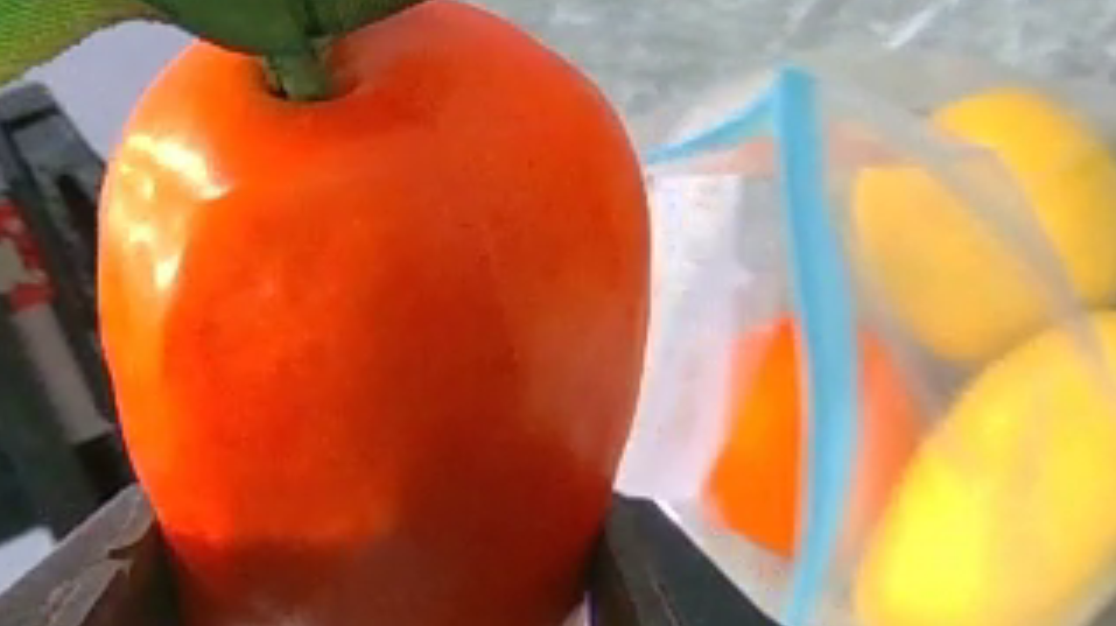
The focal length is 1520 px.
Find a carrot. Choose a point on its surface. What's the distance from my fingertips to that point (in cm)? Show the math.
Where the fingertips would meet: at (398, 523), depth ≈ 14.9 cm
Carrot: at (372, 243), depth ≈ 10.3 cm
Forward = object depth - fingertip depth = 10.3 - 14.9 = -4.6 cm
Right of the fingertips ≈ 0.0 cm
Down from the fingertips ≈ -2.5 cm
Distance = sqrt(forward^2 + right^2 + down^2) = sqrt((-4.6)^2 + 0.0^2 + (-2.5)^2) = 5.2 cm
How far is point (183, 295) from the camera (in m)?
0.106
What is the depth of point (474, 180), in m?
0.105
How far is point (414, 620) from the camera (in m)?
0.122
